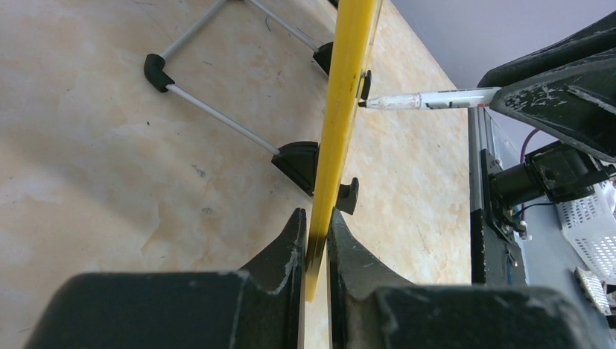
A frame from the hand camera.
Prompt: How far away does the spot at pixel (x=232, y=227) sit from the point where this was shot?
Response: I'd estimate 19.9cm.

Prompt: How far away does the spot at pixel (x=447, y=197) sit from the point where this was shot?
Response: I'd estimate 42.8cm.

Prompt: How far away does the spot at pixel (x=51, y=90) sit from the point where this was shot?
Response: I'd estimate 16.5cm.

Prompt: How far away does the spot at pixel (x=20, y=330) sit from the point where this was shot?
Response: I'd estimate 12.4cm.

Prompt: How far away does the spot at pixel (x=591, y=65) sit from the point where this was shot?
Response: I'd estimate 15.0cm.

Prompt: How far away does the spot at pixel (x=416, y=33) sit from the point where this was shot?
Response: I'd estimate 70.2cm.

